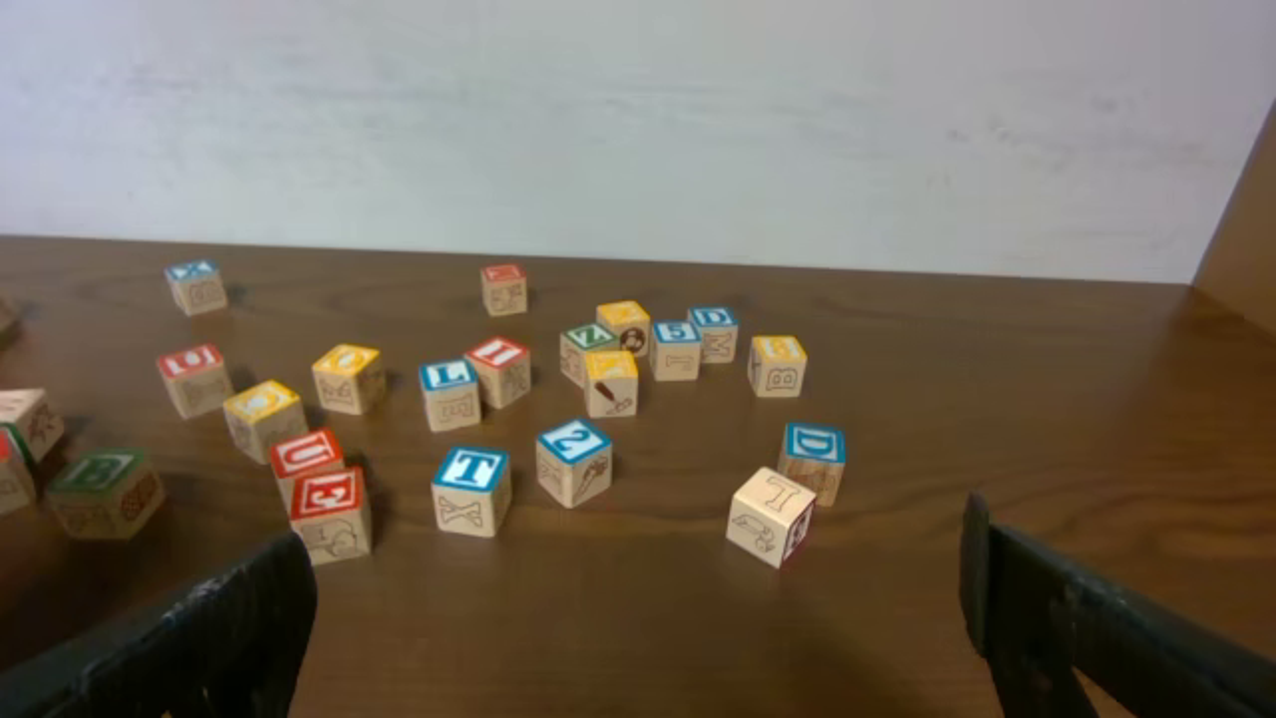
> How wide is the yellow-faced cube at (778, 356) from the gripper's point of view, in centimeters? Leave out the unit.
3.6
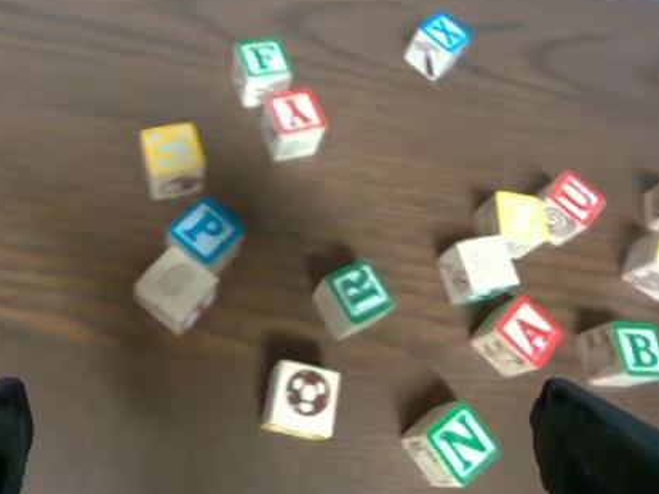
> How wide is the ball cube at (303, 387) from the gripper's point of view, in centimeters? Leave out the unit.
3.3
